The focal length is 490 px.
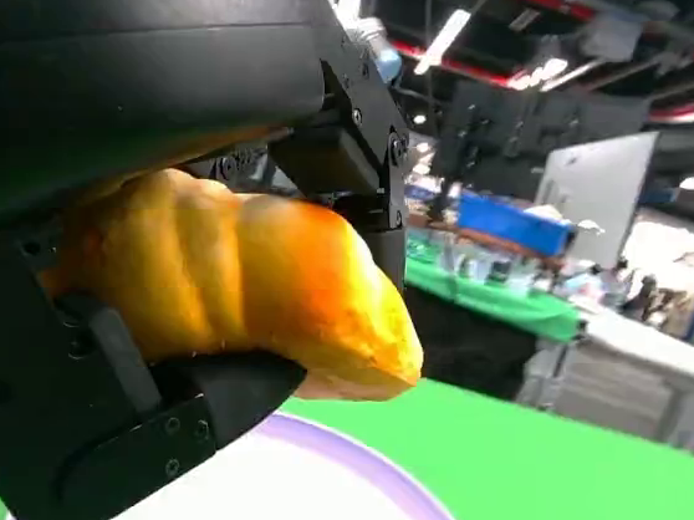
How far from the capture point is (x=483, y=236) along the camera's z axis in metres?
1.086

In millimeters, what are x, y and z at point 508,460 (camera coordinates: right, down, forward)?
(134, 168, 414)

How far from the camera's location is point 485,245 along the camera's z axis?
109.5 centimetres

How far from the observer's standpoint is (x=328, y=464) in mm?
301

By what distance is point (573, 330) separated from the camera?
3.173 feet

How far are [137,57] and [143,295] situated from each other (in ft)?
0.136

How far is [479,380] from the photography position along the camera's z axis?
3.287 ft

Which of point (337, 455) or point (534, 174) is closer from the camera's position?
point (337, 455)

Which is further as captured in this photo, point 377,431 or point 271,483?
point 377,431

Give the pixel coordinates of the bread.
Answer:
[241,278]

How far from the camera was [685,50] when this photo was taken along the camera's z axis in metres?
4.486

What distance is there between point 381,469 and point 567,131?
2.258m

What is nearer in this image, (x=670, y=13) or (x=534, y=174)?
(x=534, y=174)

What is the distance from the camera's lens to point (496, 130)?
2403 mm

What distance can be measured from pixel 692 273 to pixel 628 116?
12.828ft

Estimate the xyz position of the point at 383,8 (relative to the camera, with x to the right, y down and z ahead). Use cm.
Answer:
(41.7, -288.7, 551.5)

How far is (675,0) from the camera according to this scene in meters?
4.144

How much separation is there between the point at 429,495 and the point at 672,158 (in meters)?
6.574
